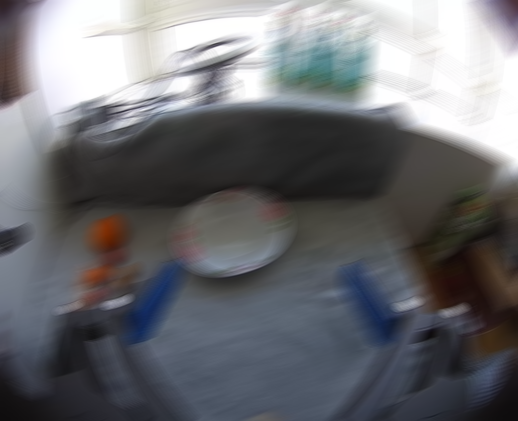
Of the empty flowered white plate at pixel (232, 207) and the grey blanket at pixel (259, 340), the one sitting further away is the empty flowered white plate.
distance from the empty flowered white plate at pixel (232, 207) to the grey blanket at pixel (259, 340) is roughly 23.9 cm
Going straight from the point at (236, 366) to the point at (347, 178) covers 36.7 cm.
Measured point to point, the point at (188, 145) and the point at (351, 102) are 36.0 cm apart.
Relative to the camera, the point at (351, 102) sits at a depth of 37.9 cm.
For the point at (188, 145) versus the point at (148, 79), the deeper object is the point at (148, 79).
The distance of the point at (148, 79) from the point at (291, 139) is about 97.6 cm.
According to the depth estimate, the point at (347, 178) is 36.1 cm from the camera.
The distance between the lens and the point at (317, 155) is 32.8 cm.
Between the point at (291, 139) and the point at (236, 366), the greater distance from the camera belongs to the point at (291, 139).
